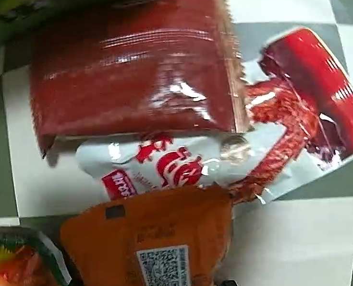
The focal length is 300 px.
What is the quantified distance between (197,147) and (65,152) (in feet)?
0.168

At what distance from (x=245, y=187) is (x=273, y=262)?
0.031 meters

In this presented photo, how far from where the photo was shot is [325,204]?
0.099 m

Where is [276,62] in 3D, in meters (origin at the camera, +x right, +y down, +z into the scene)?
(0.036, -0.031, 0.102)

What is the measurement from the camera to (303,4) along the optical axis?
3.94 inches

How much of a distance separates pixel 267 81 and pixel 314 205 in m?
0.048

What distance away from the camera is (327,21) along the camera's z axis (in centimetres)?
9.9

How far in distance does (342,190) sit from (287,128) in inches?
1.25

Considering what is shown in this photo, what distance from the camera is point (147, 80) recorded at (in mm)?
97

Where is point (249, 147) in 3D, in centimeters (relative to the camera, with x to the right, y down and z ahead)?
(2.5, 0.1, 9.9)

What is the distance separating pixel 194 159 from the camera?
0.330 feet

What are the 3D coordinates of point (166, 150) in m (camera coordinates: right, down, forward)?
(-0.003, 0.003, 0.101)

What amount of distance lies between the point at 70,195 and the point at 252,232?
7.1 cm

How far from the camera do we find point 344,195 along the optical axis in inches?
3.86

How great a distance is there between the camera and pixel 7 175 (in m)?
0.116

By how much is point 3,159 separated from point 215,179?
0.092 meters

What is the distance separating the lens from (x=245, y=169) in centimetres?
9.9

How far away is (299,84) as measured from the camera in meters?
0.102
